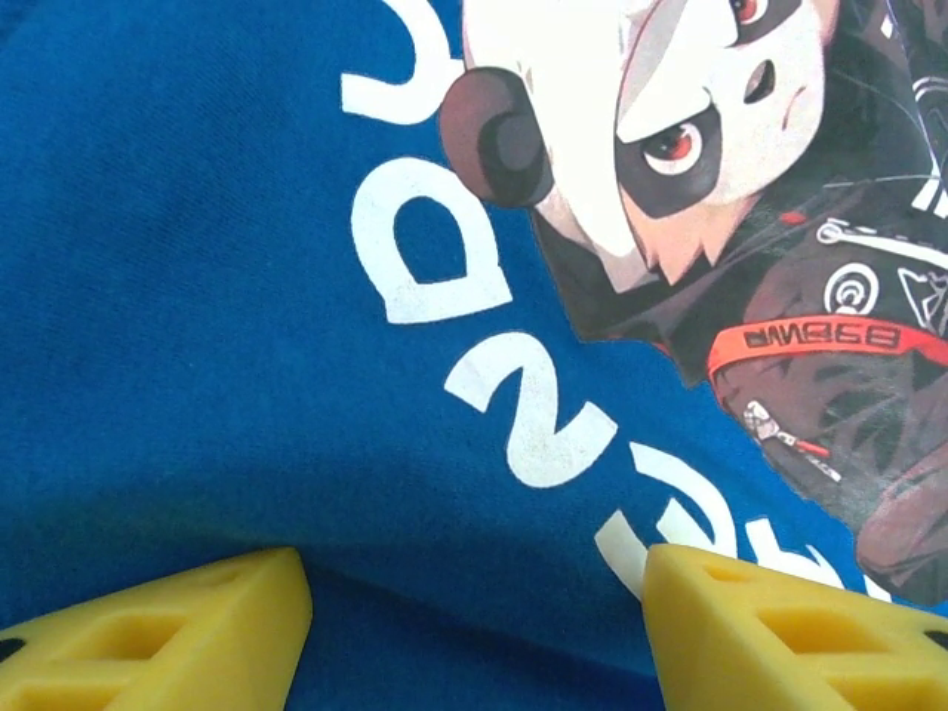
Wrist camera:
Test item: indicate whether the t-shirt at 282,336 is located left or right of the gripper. Left, no doubt.
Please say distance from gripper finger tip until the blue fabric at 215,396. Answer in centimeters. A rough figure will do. Approximately 5 cm.
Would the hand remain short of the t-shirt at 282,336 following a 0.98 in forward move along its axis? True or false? False.
